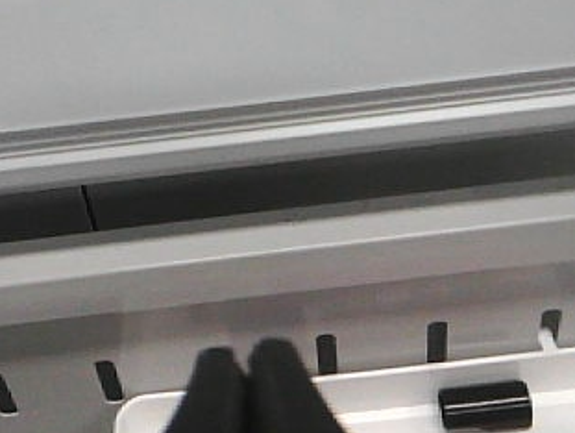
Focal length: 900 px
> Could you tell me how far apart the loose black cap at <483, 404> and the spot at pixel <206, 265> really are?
~132 mm
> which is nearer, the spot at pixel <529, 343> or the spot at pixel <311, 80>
The spot at pixel <311, 80>
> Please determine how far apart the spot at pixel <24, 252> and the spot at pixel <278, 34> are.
~124 mm
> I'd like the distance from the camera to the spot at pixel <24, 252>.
~333 mm
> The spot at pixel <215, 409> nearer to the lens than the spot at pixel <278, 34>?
Yep
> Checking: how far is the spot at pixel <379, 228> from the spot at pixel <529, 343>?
~100 mm
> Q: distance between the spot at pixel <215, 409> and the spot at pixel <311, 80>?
~233 mm
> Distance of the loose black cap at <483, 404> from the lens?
~375 mm
